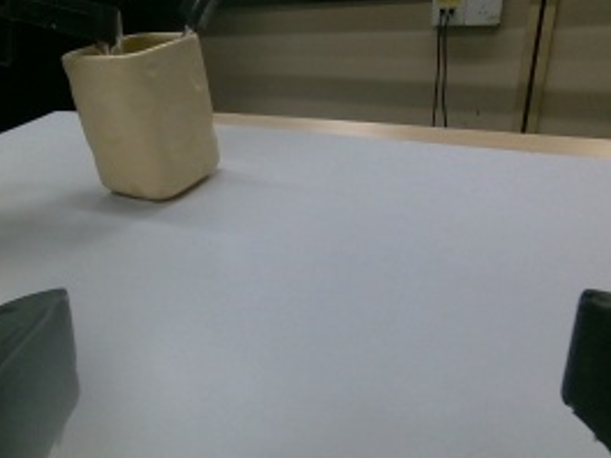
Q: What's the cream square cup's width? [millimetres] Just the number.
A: 95
